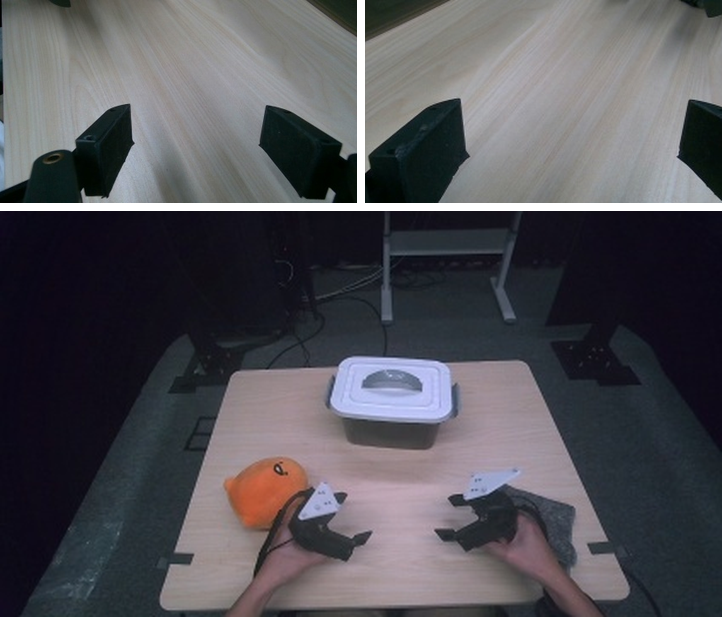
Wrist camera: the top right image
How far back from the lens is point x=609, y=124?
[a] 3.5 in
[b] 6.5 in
b
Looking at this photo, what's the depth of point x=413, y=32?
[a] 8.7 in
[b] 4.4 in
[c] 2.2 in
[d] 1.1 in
a
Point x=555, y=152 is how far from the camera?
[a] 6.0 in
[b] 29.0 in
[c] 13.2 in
a
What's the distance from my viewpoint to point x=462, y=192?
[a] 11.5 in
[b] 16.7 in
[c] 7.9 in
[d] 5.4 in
d
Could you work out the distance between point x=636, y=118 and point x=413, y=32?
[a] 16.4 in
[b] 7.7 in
b
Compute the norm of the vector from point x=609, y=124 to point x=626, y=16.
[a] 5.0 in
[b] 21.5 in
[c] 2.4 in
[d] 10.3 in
a
